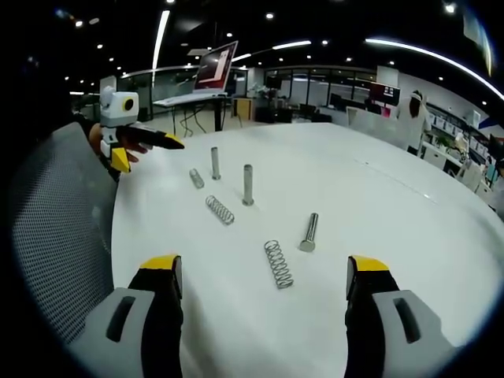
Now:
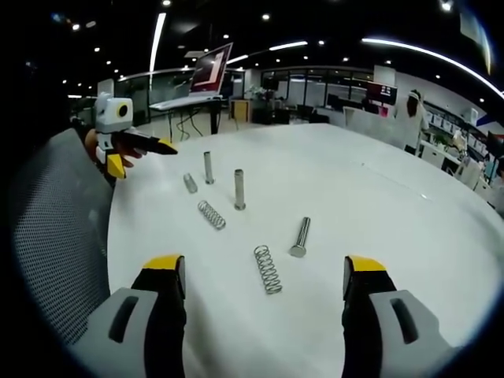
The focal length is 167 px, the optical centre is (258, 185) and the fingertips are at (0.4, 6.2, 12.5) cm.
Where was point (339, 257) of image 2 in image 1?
[345, 256]
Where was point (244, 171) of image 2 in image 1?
[253, 166]
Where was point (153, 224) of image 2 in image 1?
[159, 220]
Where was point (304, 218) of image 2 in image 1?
[312, 213]
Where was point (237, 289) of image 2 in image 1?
[247, 284]
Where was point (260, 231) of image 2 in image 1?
[269, 227]
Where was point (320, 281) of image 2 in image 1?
[329, 276]
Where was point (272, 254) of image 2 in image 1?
[283, 249]
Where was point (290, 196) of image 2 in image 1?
[298, 192]
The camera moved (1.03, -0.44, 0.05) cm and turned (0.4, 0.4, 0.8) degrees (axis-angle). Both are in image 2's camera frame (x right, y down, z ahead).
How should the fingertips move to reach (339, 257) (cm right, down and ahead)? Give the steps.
Match in image 1: (345, 256)
Lens distortion: too large to triangulate
Estimated depth ≈ 16.3 cm
Right of the camera ≈ 9.3 cm
Down from the camera ≈ 8.3 cm
Offset = (right, down, depth) − fingertips = (9.3, 8.3, 16.3) − (0.4, 6.2, 12.5) = (8.9, 2.1, 3.8) cm
Between the fingers? no
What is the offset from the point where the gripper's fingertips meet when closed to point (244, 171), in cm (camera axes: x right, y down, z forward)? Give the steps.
Match in image 1: (253, 166)
Lens distortion: small
With the camera's turn undone = (253, 166) rotated by (-0.4, -0.4, -0.8) degrees = (252, 167)
Parallax in x = 252 − 244 = 8 px, too small to triangulate
Estimated depth ≈ 34.9 cm
Right of the camera = (x − centre x) × depth ÷ focal length = (244 − 258) × 34.9 ÷ 167 = -2.9 cm
Down from the camera = (y − centre y) × depth ÷ focal length = (171 − 185) × 34.9 ÷ 167 = -2.9 cm
Offset = (right, down, depth) − fingertips = (-2.9, -2.9, 34.9) − (0.4, 6.2, 12.5) = (-3.3, -9.1, 22.4) cm
Between the fingers? no
